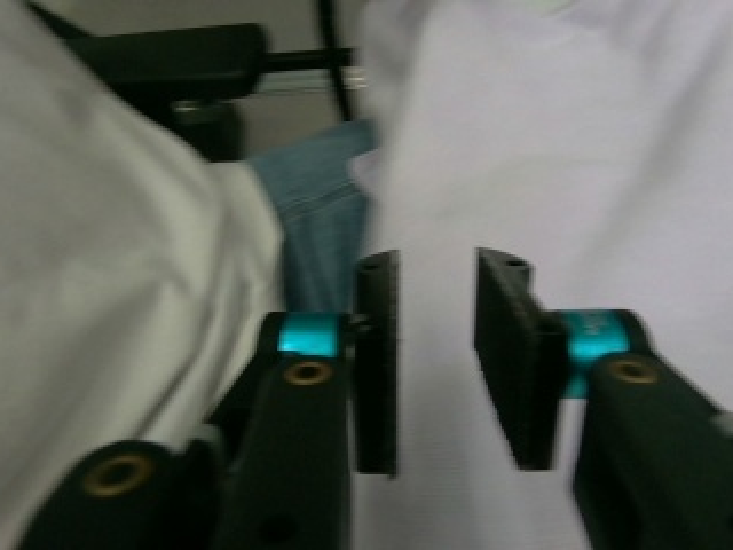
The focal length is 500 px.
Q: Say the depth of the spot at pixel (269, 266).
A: 32.1 centimeters.
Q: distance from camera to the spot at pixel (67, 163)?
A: Maybe 26.3 centimeters.
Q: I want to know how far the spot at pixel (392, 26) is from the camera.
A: Roughly 38.7 centimeters.
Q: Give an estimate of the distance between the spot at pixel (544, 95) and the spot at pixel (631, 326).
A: They're about 24.0 centimeters apart.
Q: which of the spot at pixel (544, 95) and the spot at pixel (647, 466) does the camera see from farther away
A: The spot at pixel (544, 95) is more distant.
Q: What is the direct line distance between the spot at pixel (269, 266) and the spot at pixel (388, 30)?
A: 21.3 centimeters
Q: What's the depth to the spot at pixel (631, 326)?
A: Maybe 7.9 centimeters.
